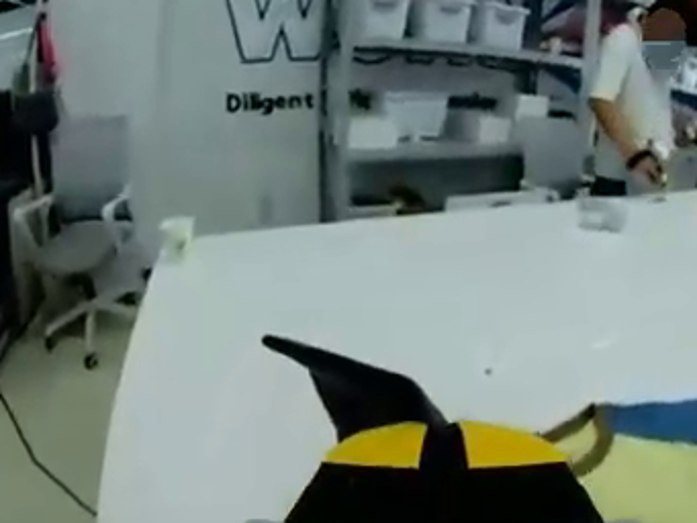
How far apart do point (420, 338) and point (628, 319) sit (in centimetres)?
34.7

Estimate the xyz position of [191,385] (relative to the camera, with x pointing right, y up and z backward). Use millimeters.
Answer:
(-207, -157, -517)

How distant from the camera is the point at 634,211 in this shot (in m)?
1.094

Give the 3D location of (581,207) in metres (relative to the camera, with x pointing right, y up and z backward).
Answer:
(0.642, 0.146, -1.073)

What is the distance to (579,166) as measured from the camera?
221.5 centimetres

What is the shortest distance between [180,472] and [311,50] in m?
2.428

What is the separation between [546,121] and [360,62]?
1168mm

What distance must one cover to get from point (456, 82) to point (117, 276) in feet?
7.769

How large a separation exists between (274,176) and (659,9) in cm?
221.3

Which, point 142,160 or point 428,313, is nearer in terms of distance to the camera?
point 428,313

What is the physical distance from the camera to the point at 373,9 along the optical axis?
1.828m

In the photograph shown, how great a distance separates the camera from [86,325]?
68.29 inches

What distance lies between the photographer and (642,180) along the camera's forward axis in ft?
4.334

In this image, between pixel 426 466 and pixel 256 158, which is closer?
pixel 426 466

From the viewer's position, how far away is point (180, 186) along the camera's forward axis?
245.7 centimetres

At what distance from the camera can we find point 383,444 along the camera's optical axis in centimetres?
9.2

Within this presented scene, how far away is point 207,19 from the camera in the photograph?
6.959 ft

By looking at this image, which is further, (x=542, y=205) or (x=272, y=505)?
(x=542, y=205)

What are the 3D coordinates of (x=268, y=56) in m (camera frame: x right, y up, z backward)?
(-0.513, 1.160, -2.303)

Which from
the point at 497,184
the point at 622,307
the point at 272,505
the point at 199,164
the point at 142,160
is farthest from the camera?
the point at 497,184

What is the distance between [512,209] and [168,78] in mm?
2055

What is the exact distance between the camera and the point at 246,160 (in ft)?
8.226

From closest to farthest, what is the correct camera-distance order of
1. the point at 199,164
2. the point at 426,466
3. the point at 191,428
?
the point at 426,466, the point at 191,428, the point at 199,164
